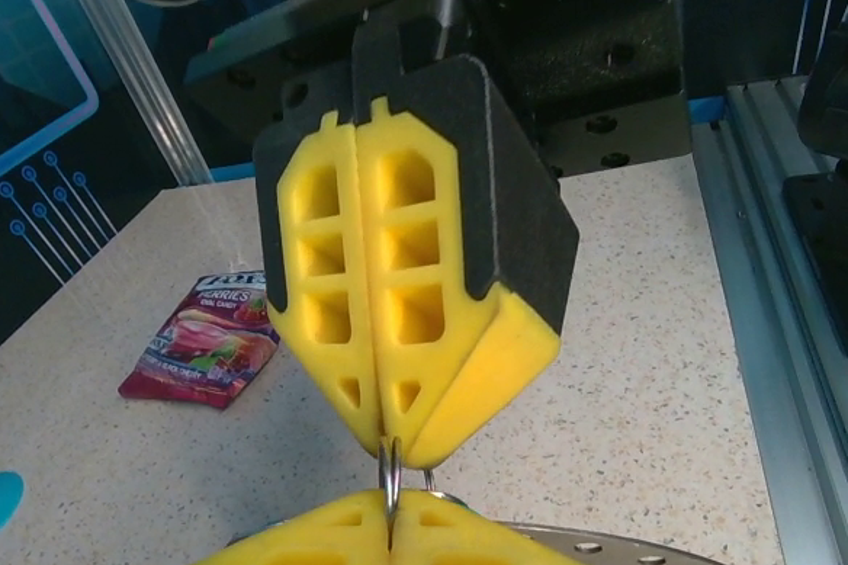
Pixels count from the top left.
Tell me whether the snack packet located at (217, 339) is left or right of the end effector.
left
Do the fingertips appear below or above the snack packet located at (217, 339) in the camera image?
below
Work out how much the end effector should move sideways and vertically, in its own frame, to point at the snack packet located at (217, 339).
14.7 centimeters to the left and 15.9 centimeters down
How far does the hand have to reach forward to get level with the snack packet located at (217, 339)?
34.2 centimeters
